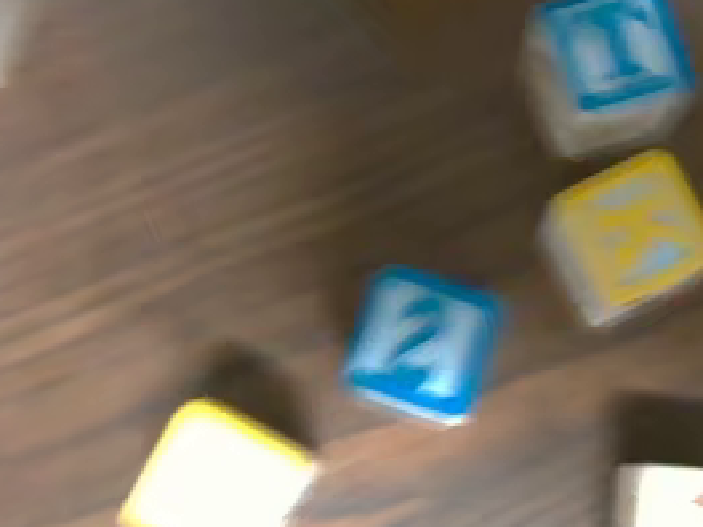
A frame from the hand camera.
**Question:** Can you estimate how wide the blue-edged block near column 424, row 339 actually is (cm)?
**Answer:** Approximately 3.1 centimeters.

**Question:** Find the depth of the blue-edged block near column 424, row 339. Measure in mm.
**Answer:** It's about 198 millimeters away.

